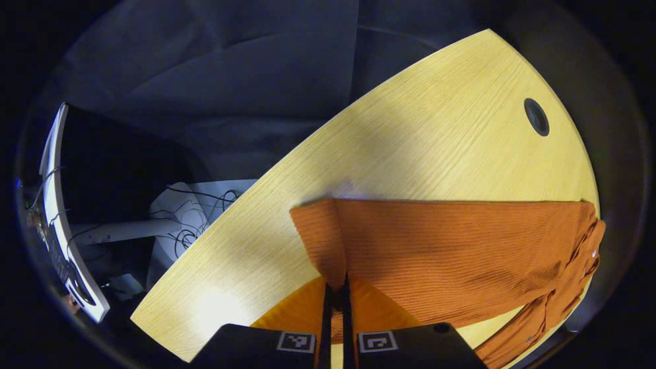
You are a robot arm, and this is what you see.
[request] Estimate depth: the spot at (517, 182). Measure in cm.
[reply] 14.0 cm
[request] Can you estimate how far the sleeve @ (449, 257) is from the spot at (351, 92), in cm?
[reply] 50.5 cm
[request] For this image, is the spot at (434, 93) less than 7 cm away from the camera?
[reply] Nope
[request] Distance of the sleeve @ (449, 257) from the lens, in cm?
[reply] 13.2 cm
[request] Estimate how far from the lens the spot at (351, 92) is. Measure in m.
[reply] 0.504 m
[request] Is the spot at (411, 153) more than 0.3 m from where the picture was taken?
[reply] Nope
